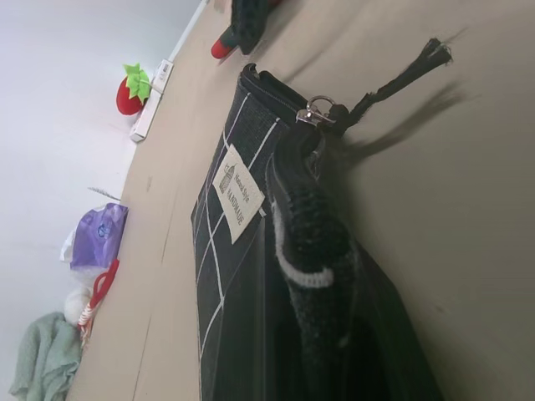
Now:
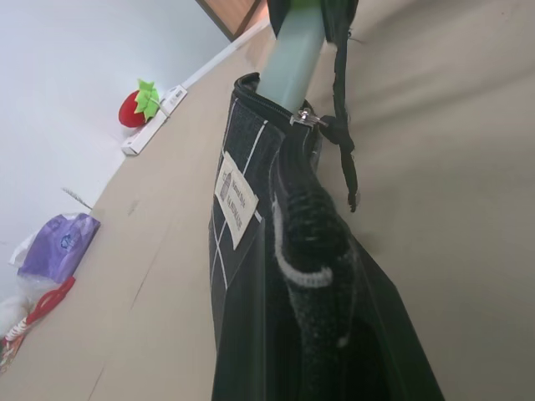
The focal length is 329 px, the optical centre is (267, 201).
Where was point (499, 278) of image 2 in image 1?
[449, 98]
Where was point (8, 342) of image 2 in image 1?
[82, 326]
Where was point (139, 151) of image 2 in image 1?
[145, 135]
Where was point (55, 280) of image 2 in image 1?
[103, 266]
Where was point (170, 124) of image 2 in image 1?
[165, 102]
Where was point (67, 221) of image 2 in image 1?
[98, 213]
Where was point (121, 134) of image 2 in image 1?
[125, 124]
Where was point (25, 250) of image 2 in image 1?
[70, 246]
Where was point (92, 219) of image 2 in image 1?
[119, 206]
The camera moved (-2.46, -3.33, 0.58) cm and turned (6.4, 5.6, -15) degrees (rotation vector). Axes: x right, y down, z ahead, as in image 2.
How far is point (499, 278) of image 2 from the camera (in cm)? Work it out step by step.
Match in image 1: (449, 98)
Lens distortion: small
With the camera's turn undone = (449, 98) rotated by (-6.4, -5.6, 15) degrees = (420, 183)
Parallax in y = 183 - 278 = -95 px
Pixels from centre = 183 - 201 = -18 px
Depth = (focal length * move down - pixels from centre * move ahead) / parallax = (329 * (-3.33) - (-18) * 0.58) / (-95) = (-1095.57 - (-10.44)) / (-95) = -1085.13 / (-95) = 11.4 cm
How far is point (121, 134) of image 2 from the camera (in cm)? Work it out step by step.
Match in image 1: (125, 124)
Lens distortion: small
With the camera's turn undone = (125, 124) rotated by (-6.4, -5.6, 15) degrees = (111, 120)
Parallax in y = 120 - 134 = -14 px
Pixels from centre = 120 - 201 = -81 px
Depth = (focal length * move down - pixels from centre * move ahead) / parallax = (329 * (-3.33) - (-81) * 0.58) / (-14) = (-1095.57 - (-46.98)) / (-14) = -1048.59 / (-14) = 74.9 cm
